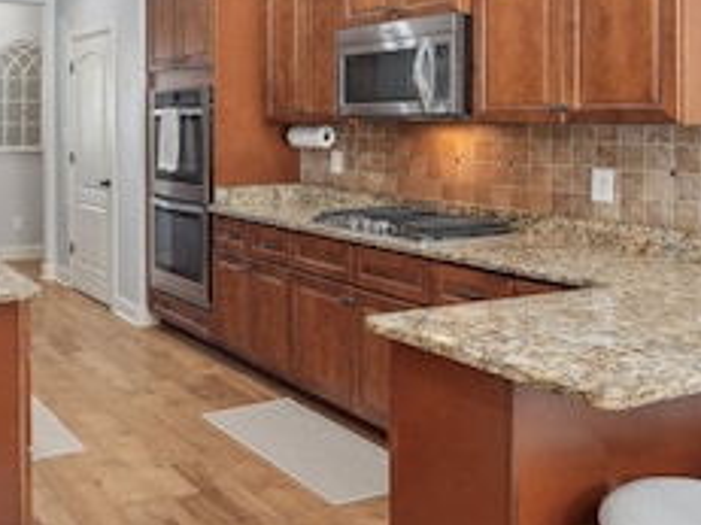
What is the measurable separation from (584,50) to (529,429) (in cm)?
171

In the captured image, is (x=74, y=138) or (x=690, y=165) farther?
(x=74, y=138)

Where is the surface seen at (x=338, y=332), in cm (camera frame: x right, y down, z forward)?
(-9, 29, 390)

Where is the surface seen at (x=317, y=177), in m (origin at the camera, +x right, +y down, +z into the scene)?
(-0.22, -0.50, 4.86)

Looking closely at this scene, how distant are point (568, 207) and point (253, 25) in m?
2.01

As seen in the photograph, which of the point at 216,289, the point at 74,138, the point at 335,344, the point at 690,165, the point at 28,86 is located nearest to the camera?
the point at 690,165

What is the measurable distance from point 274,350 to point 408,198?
1.00 metres

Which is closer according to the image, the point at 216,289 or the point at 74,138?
the point at 216,289

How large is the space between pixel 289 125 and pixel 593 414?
3147 millimetres

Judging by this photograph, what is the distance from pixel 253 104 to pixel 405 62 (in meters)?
1.29

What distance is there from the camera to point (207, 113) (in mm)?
4592

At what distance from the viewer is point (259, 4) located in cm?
464

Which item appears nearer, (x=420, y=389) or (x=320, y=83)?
(x=420, y=389)

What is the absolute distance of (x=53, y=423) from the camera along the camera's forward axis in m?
3.67

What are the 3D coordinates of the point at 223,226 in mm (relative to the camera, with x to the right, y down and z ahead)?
(-717, -202, 4604)

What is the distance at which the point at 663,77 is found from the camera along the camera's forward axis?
2.94 m

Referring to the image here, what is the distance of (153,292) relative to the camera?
5.31m

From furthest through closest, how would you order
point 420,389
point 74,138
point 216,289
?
point 74,138, point 216,289, point 420,389

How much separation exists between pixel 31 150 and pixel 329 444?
499cm

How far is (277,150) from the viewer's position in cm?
487

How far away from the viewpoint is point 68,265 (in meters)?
6.44

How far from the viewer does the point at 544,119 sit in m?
3.29

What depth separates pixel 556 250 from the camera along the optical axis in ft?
11.2
